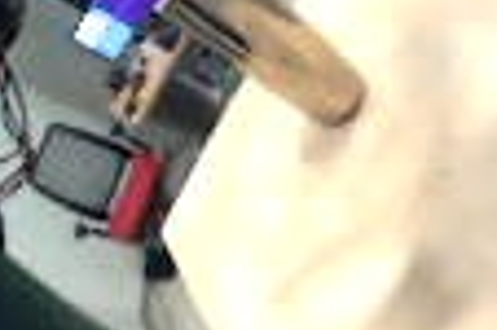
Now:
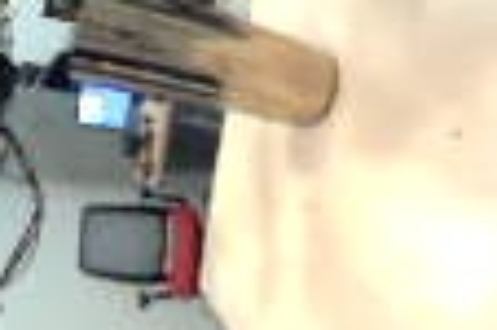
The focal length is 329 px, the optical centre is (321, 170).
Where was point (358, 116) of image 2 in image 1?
[371, 135]
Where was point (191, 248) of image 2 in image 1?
[143, 195]
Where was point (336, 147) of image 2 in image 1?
[343, 153]
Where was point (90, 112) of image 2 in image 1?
[91, 33]
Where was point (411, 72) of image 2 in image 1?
[429, 116]
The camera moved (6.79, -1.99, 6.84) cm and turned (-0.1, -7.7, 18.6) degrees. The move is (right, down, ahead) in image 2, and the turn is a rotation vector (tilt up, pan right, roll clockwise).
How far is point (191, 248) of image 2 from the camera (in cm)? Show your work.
Same point in image 1: (143, 195)
Lens distortion: too large to triangulate
Depth by eye ≈ 156.4 cm
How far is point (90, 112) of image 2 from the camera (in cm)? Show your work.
Same point in image 1: (91, 33)
Lens distortion: too large to triangulate
Depth by eye ≈ 167.8 cm
